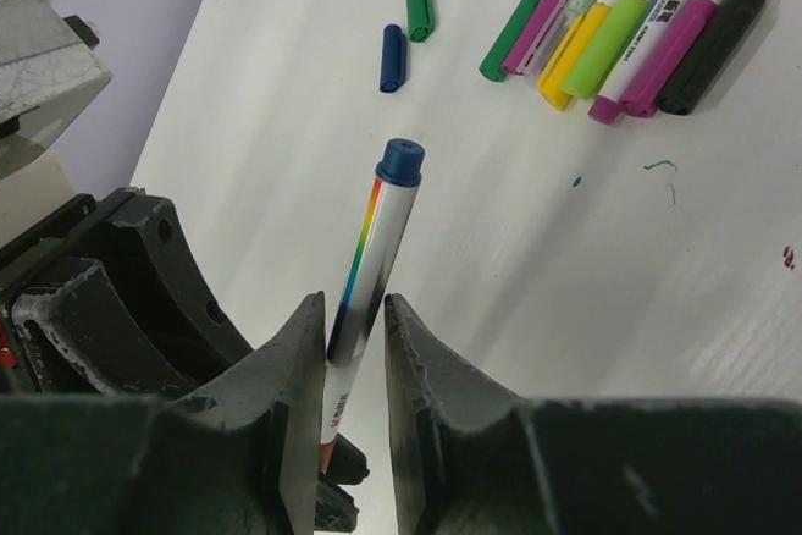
Prompt: Relative to my fingertips, how far to the side is the green cap seen at (x=604, y=49), in m? Leave out the unit. Use signs: + is left.
Response: -0.093

Prompt: Measure the sideways offset of the blue cap seen at (x=403, y=153) from the jaws. Report lengths in m. Leave out the unit. Positive means left.
Response: -0.010

